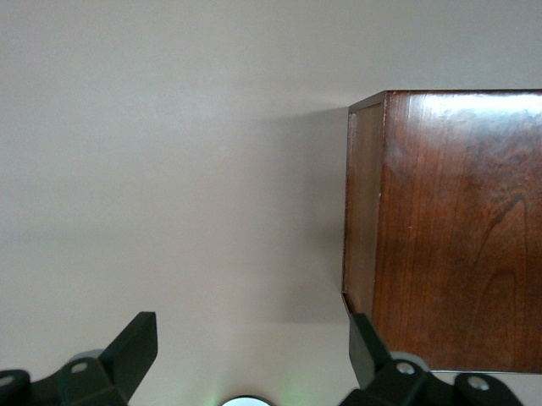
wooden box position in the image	(457, 228)
